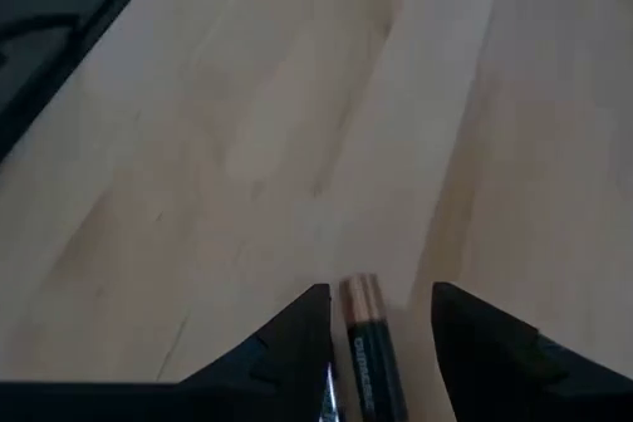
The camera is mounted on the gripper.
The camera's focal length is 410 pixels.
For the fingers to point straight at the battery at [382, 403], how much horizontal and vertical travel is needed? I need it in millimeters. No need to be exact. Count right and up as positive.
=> 3, -37
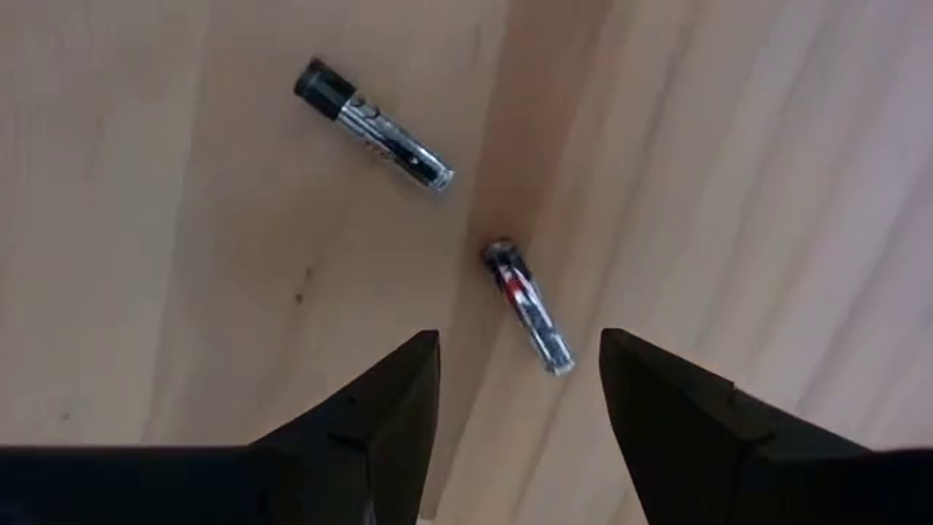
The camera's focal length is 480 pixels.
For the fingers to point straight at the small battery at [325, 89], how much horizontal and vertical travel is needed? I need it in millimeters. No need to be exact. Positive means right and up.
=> -44, 55
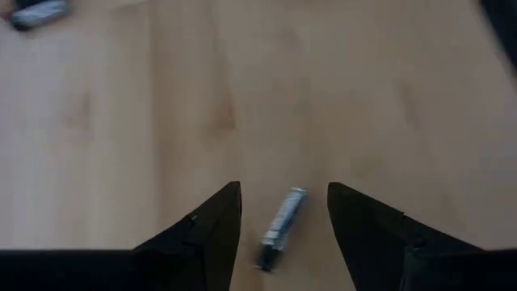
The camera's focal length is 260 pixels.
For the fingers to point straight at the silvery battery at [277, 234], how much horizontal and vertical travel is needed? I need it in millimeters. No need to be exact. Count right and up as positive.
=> -2, -29
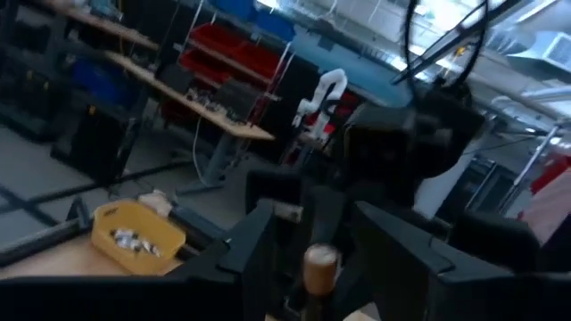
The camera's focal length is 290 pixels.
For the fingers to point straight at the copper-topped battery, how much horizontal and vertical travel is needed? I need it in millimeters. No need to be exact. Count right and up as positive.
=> 5, -25
